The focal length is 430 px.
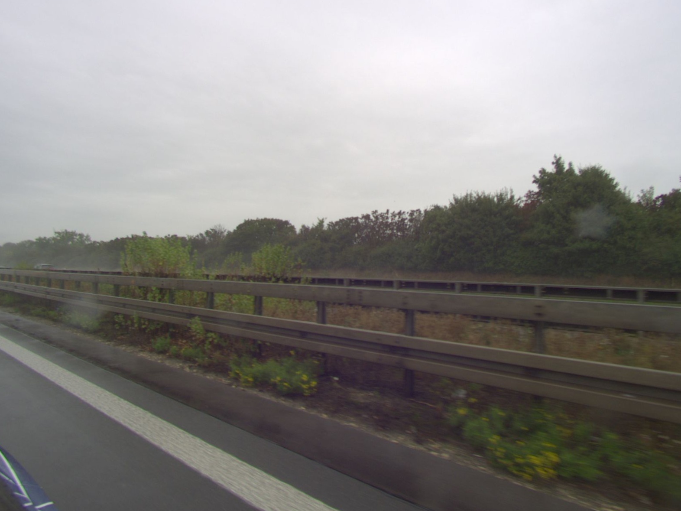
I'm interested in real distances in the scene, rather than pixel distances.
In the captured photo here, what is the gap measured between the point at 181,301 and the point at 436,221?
2642 cm

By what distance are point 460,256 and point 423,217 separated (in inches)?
368

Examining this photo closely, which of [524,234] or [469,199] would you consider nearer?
[524,234]

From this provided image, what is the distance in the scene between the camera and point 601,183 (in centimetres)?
2515

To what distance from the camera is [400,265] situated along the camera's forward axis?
33950mm

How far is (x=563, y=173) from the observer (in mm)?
27683

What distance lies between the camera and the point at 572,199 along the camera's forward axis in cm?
2526

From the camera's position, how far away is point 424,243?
111ft

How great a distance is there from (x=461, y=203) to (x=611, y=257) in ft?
35.6

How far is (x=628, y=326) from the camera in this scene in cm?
303

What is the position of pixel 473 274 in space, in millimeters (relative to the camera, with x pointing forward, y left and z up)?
(30002, -9287, -1252)

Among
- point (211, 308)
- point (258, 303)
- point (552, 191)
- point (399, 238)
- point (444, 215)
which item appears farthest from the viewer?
point (399, 238)

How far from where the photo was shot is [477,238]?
2879 centimetres

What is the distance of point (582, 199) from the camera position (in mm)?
24862

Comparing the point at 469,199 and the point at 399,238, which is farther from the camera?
the point at 399,238

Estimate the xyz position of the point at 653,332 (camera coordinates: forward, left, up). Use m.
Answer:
(2.94, -2.17, -0.52)

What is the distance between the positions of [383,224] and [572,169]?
17.8 meters

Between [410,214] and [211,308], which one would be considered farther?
[410,214]

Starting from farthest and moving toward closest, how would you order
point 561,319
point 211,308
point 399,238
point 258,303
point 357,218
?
point 357,218 → point 399,238 → point 211,308 → point 258,303 → point 561,319

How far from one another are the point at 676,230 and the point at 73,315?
28399 mm

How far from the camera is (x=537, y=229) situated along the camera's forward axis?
93.1 feet

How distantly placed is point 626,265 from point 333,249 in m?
23.4

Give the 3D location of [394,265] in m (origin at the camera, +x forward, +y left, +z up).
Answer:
(35.16, -4.41, -0.82)
